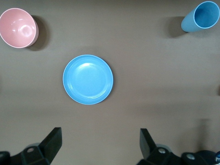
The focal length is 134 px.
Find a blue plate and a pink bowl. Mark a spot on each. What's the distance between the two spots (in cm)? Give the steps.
Blue plate: pixel (88, 79), depth ≈ 53.7 cm
Pink bowl: pixel (18, 27), depth ≈ 50.2 cm
Difference across the image ≈ 32.9 cm
Depth difference = 53.7 − 50.2 = 3.5 cm
Total distance = √(difference across the image² + depth difference²) = √(32.9² + 3.5²) = 33.1 cm
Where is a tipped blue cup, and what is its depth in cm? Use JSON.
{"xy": [200, 16], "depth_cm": 46.7}
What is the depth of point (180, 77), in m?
0.530
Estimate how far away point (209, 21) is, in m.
0.439
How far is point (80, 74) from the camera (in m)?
0.534
